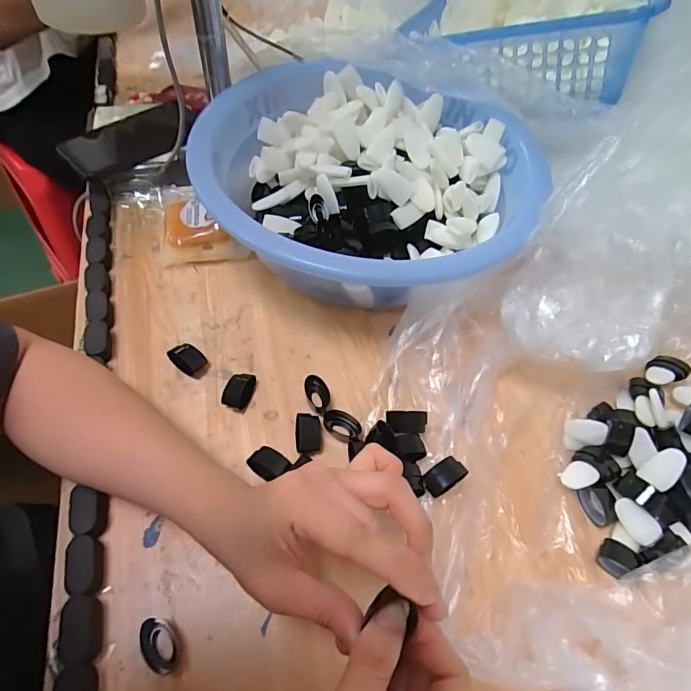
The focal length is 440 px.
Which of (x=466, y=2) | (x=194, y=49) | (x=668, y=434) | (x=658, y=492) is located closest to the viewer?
(x=658, y=492)

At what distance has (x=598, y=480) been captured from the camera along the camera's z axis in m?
0.351

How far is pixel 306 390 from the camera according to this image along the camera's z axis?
384 mm

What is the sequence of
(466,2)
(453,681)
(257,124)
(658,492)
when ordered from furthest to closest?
(466,2), (257,124), (658,492), (453,681)

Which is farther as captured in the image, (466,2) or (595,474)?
(466,2)

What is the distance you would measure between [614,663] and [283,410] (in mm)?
289

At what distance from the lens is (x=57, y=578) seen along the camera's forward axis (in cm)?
30.8

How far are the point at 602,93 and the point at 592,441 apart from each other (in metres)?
0.389

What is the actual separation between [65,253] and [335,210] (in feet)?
2.888

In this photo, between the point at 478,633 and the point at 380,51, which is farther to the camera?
the point at 380,51

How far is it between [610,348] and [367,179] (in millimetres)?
292

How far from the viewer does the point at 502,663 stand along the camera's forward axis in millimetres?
269

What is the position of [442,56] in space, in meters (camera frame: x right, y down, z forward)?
(0.111, -0.332, 0.506)

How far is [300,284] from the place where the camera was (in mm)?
421

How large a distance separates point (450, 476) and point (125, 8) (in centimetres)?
50.4

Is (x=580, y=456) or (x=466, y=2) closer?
(x=580, y=456)

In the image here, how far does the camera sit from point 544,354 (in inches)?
14.35

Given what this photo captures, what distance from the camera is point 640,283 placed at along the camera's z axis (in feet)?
1.171

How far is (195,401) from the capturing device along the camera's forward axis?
1.277ft

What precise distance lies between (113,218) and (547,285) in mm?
470

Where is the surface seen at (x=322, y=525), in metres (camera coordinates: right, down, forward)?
(-0.011, 0.085, 0.208)

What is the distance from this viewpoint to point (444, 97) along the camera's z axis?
0.507 metres

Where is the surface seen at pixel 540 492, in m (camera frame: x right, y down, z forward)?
(0.159, 0.120, 0.362)
